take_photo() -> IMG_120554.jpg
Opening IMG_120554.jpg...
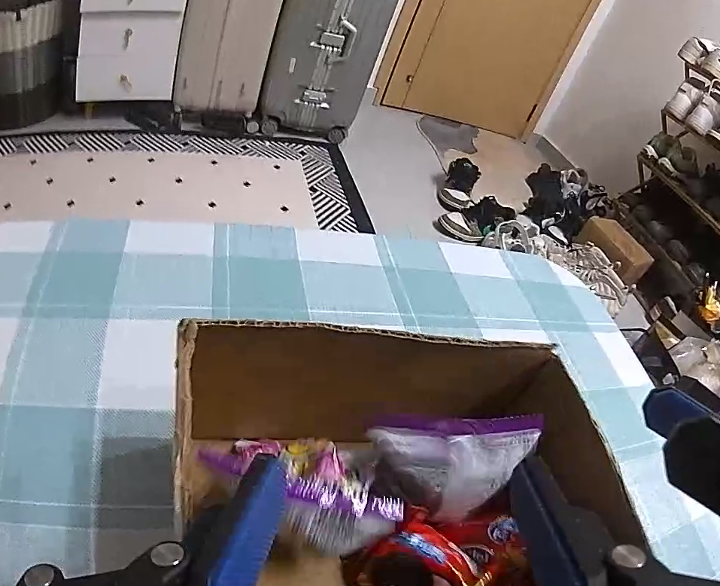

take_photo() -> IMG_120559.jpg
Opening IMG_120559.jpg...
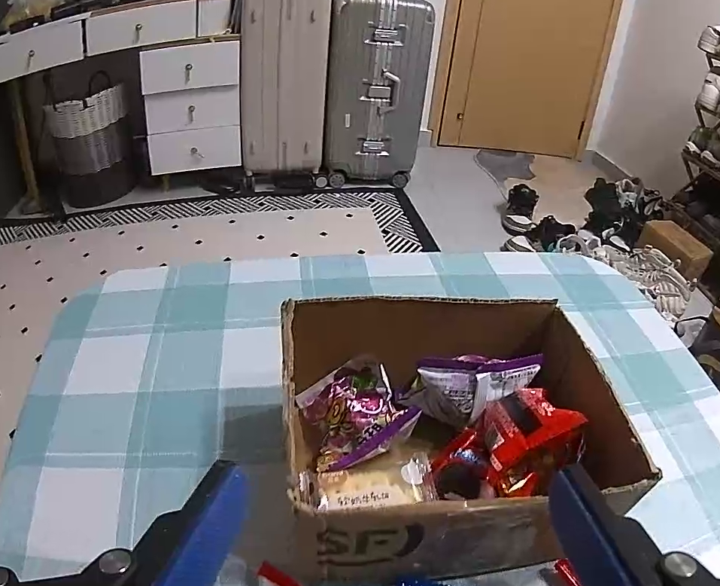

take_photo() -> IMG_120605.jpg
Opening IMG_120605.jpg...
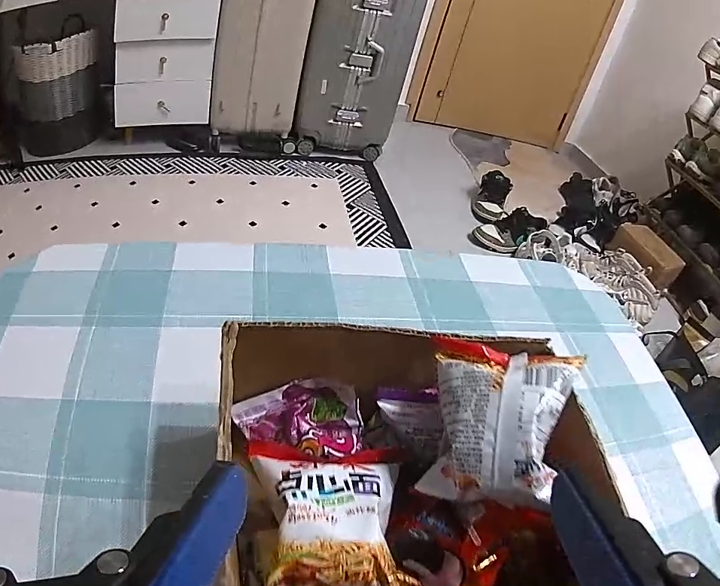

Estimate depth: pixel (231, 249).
It's 51 cm away.
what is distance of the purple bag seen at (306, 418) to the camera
The depth is 29 cm.
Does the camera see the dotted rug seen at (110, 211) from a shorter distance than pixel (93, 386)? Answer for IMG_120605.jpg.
no
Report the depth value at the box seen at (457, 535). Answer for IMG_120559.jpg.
Its depth is about 23 cm.
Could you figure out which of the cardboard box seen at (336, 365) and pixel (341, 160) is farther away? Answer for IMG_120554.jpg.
Pixel (341, 160) is more distant.
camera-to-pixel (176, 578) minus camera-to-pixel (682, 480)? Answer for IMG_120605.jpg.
That's about -30 cm.
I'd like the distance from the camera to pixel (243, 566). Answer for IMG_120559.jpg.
Estimated at 28 cm.
